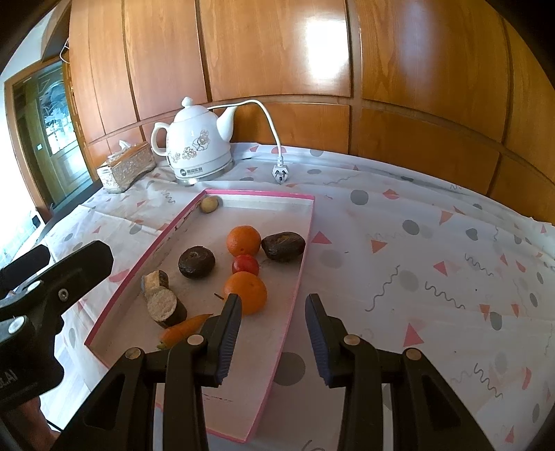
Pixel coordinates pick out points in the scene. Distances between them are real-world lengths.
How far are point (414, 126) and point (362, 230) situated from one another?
11.52 inches

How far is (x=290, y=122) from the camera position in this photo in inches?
17.78

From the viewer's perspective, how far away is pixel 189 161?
0.411 metres

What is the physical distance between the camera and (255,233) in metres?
0.239

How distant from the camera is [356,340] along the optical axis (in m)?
0.074

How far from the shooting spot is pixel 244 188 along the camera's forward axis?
1.210ft

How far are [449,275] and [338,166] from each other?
12.72 inches

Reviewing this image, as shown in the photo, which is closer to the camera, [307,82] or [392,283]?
[392,283]

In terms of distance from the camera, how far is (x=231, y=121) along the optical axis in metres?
0.409

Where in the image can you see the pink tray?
[297, 272]

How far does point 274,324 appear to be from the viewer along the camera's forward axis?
0.620ft

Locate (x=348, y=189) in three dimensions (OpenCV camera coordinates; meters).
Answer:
(0.126, -0.087, 0.334)

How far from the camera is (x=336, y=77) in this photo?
0.335m

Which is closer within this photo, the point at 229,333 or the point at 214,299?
the point at 229,333

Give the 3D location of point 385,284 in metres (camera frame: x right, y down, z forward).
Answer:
(0.131, 0.049, 0.218)

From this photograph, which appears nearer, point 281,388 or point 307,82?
point 281,388

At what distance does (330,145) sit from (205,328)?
479 millimetres

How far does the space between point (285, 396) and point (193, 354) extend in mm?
117
